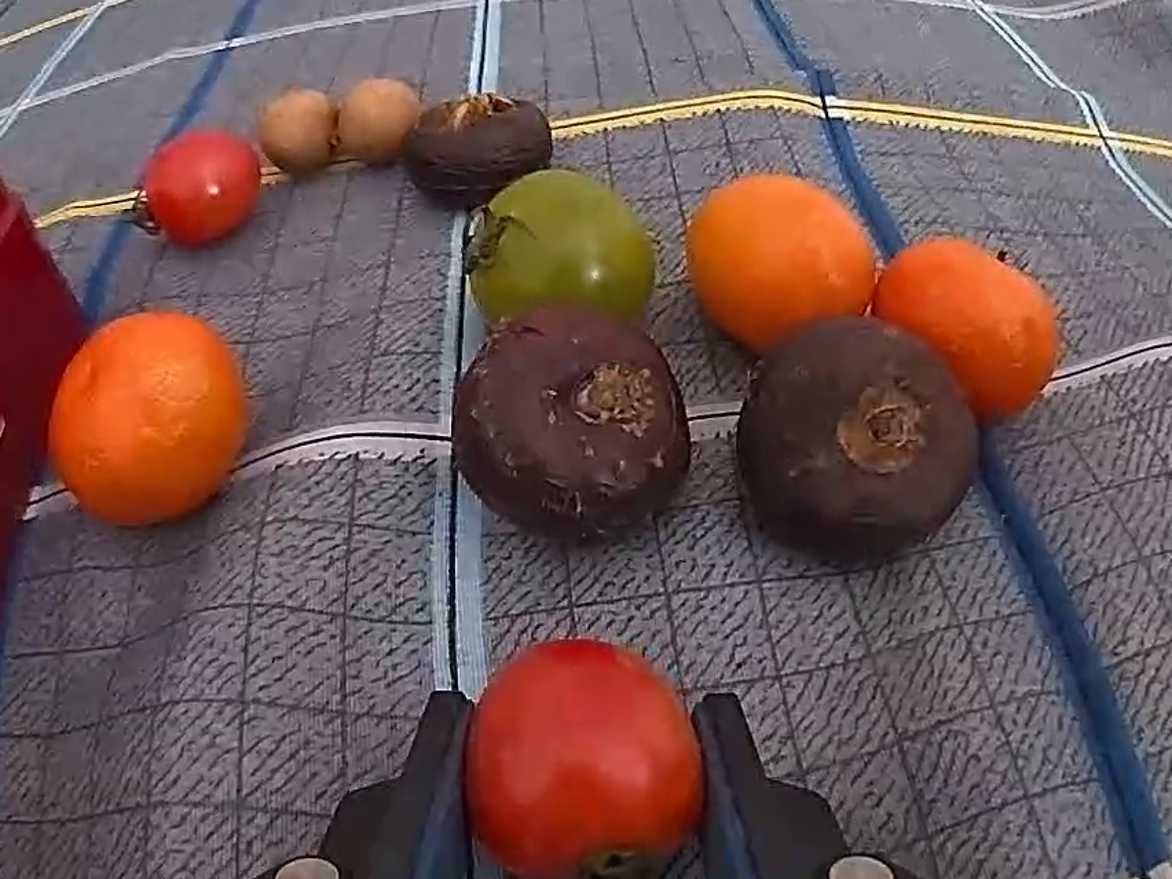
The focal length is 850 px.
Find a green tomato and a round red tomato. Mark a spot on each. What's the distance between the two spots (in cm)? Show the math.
Green tomato: at (564, 242), depth ≈ 15.1 cm
Round red tomato: at (585, 758), depth ≈ 9.4 cm
Difference across the image ≈ 7.7 cm
Depth difference = 15.1 - 9.4 = 5.7 cm
Straight-line distance = sqrt(difference across the image^2 + depth difference^2) = sqrt(7.7^2 + 5.7^2) = 9.6 cm
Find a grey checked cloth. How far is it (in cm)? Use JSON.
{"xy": [1073, 669], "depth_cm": 12.9}
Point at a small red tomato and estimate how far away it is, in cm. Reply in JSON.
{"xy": [200, 185], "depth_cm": 18.6}
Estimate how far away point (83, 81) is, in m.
0.279
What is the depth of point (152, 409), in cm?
13.4
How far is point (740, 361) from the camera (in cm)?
17.3
